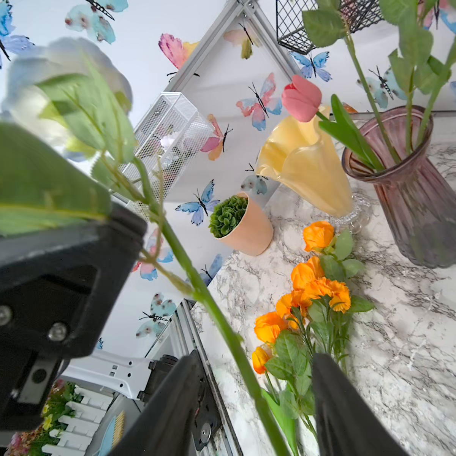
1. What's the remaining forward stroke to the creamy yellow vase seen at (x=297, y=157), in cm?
32.8 cm
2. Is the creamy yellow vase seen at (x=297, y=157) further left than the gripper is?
no
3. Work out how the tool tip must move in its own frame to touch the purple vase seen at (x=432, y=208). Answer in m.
right 0.212 m / down 0.027 m / forward 0.214 m
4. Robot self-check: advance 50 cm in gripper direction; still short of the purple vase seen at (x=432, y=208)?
no
